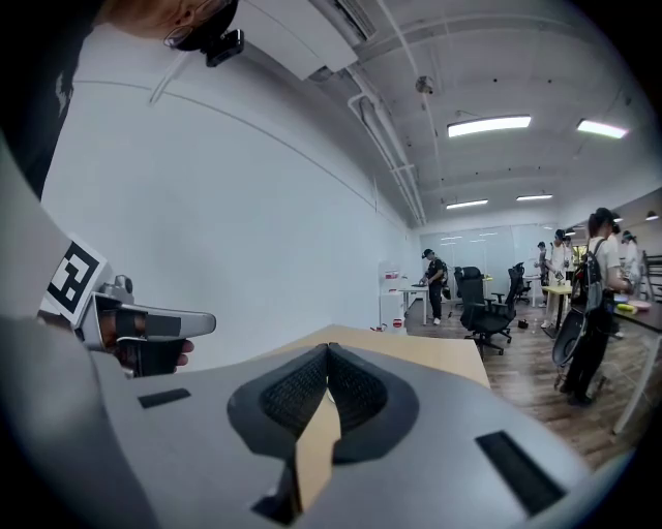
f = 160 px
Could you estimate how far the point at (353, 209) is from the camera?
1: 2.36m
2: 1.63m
2
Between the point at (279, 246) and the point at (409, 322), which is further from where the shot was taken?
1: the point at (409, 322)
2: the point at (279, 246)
1
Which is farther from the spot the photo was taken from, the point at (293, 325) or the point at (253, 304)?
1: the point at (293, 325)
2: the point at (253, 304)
1
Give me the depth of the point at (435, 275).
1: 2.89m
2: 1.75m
1
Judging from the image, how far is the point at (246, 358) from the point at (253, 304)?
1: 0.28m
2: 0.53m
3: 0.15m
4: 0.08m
1
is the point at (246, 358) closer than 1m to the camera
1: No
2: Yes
2
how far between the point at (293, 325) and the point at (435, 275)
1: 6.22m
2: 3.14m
2
